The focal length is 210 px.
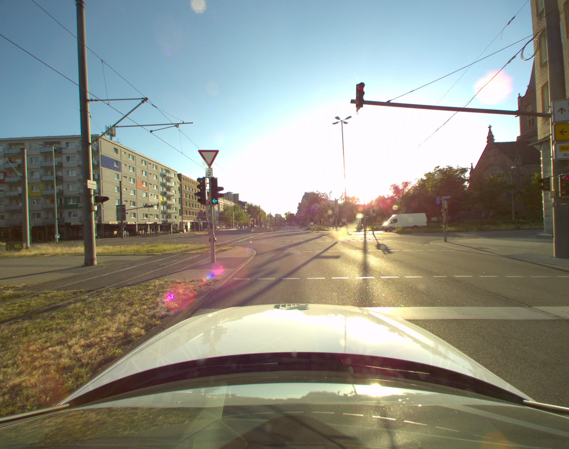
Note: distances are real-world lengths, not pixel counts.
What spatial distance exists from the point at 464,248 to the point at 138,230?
67.1 metres

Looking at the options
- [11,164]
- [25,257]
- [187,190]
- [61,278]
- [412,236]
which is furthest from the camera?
[187,190]

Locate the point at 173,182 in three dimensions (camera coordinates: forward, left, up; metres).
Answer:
(70.11, 37.92, 13.43)

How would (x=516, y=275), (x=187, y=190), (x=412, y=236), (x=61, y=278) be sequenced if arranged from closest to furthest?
(x=516, y=275) → (x=61, y=278) → (x=412, y=236) → (x=187, y=190)

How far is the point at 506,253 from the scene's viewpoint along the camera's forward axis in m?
9.89

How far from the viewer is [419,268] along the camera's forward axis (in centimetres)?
697

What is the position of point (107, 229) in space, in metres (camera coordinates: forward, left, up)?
(52.49, 44.73, -1.59)

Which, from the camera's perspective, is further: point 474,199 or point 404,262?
point 474,199

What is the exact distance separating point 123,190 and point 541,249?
210 ft

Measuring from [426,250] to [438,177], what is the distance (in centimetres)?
3693

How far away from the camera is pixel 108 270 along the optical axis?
8.10m

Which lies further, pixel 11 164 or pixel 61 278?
pixel 11 164

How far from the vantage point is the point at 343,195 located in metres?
32.8

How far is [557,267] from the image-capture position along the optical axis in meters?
7.02

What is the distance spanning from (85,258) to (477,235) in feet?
101

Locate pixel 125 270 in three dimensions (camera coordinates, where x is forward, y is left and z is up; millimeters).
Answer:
(7958, 6100, -1748)

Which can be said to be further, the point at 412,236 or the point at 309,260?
the point at 412,236

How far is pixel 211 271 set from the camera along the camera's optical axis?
7.08 metres

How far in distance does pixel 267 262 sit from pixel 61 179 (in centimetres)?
5771

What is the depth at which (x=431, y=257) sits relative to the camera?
30.3ft

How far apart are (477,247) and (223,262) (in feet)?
45.1

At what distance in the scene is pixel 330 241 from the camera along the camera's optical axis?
17817mm

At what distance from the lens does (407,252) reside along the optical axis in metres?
11.0
